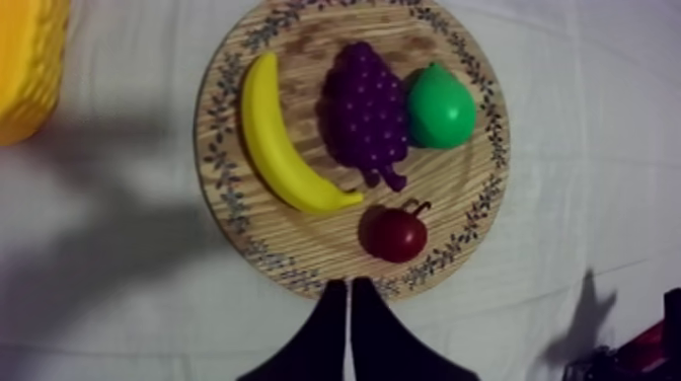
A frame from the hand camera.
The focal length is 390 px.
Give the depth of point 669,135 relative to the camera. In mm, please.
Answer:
552 mm.
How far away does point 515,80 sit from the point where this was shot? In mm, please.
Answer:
430 mm.
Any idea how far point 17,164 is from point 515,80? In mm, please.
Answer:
554 mm.
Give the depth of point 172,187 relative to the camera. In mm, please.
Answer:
329 mm.
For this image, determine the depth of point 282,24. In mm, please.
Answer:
344 mm.
